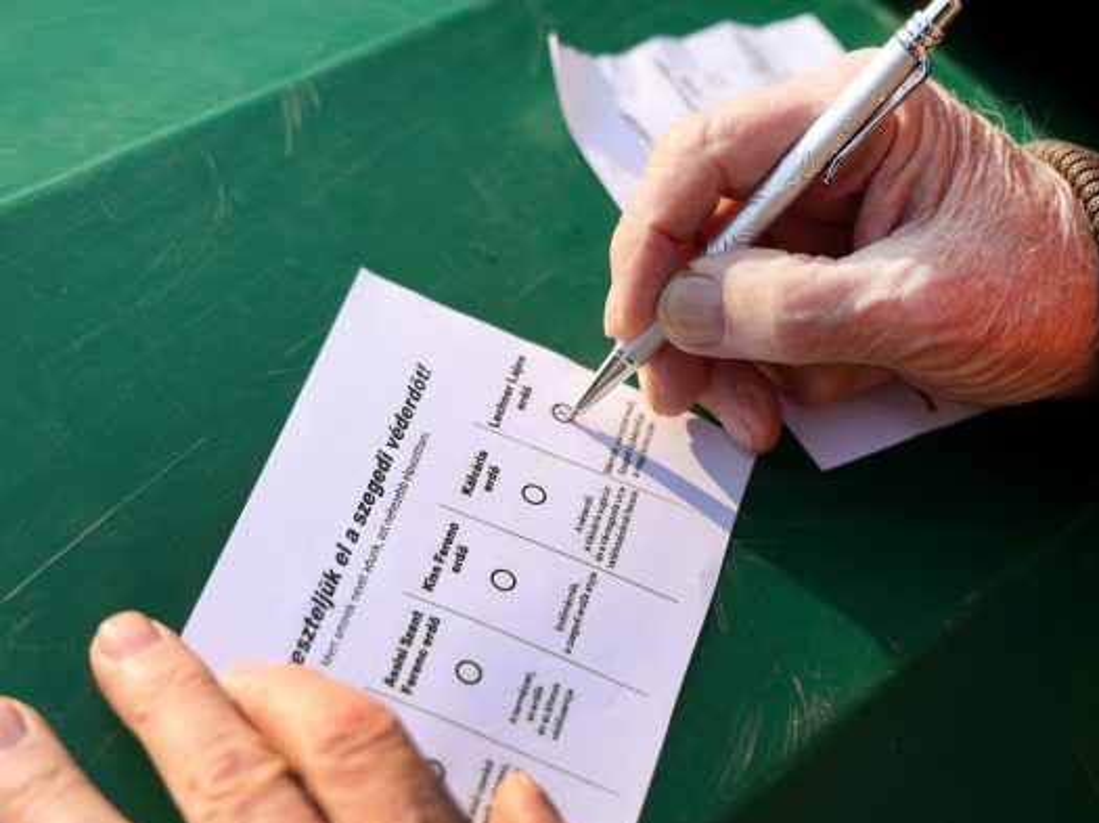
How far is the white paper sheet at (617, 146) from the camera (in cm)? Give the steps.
Endpoints: (685, 37), (842, 465)
Actual span ≈ 11.9 cm
Span in pixels = √((842 - 685)² + (465 - 37)²) = 456 px
Focal length ≈ 4180 px
Distance from the camera = focal length · actual span / span in pixels = 4180 · 11.9 / 456 = 109.1 cm
